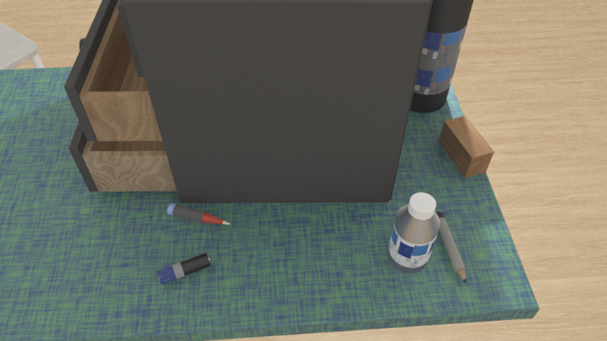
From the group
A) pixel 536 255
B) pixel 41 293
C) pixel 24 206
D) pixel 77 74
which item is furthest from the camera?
pixel 536 255

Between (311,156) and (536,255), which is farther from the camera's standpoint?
(536,255)

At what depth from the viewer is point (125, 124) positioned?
655 millimetres

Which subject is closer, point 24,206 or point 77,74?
point 77,74

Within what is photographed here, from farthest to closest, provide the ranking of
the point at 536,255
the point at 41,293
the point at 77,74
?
the point at 536,255
the point at 41,293
the point at 77,74

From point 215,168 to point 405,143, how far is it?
1.013ft

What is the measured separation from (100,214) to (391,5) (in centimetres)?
48.5

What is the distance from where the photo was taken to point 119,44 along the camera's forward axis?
28.93 inches

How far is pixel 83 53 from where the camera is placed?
644 millimetres

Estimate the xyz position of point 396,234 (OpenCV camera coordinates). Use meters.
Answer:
(0.113, 0.077, 0.640)

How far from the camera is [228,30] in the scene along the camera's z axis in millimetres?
534

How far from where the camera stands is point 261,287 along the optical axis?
66.5 centimetres

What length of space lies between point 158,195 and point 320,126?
27.5 centimetres

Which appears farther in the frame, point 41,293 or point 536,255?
point 536,255

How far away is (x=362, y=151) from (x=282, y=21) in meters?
0.214

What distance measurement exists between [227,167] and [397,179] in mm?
254

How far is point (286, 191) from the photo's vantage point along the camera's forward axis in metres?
0.733

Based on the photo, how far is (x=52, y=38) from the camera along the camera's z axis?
2.524 metres

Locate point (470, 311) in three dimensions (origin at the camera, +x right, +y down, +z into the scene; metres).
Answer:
(0.203, 0.172, 0.645)

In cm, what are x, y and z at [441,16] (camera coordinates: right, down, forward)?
(19.2, -21.4, 73.7)

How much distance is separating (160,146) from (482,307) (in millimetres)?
507

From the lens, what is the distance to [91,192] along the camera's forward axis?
0.764 meters

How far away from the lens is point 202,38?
54.1 cm
